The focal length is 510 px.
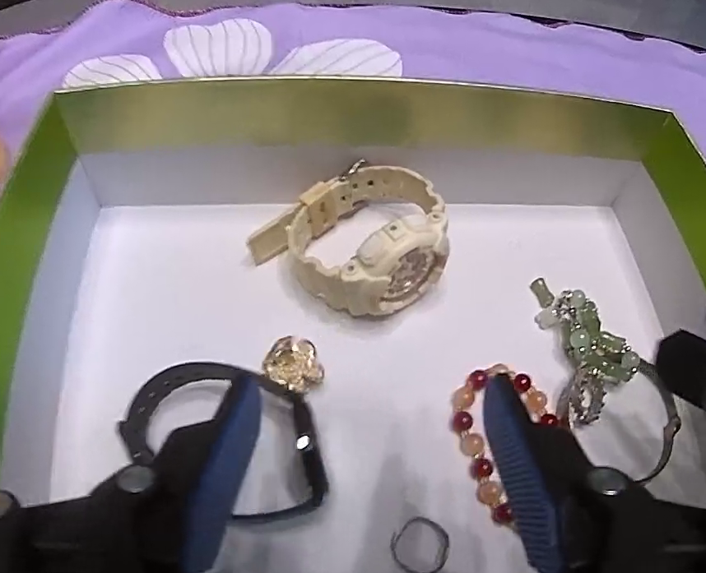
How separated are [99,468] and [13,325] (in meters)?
0.061

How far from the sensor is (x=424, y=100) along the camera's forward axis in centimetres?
18.7

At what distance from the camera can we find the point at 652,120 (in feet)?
0.646

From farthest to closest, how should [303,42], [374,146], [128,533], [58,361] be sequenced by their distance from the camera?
[303,42], [374,146], [58,361], [128,533]

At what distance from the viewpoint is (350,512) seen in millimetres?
165

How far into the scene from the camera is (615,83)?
0.331 meters

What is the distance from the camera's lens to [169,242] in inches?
8.52

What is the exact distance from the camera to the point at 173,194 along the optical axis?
220 millimetres

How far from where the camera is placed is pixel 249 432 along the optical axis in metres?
0.108

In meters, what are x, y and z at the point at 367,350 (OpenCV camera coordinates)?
(0.006, 0.025, 0.200)

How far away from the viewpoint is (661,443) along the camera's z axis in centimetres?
18.3

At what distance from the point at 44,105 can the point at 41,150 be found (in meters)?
0.018

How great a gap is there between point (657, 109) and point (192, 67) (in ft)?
0.884

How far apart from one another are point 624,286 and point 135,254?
0.233 metres

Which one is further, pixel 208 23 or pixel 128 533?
pixel 208 23

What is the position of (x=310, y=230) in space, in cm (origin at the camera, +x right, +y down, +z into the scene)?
(-1.8, -2.4, 21.6)

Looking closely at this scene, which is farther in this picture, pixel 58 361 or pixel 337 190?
pixel 337 190

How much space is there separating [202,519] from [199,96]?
15.2 centimetres

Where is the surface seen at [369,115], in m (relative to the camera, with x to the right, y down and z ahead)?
(0.006, -0.067, 0.192)

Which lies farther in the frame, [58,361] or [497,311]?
[497,311]

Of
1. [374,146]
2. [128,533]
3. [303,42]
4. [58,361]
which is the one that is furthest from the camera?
[303,42]

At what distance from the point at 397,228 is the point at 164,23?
265 mm

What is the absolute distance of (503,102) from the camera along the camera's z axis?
0.618 feet
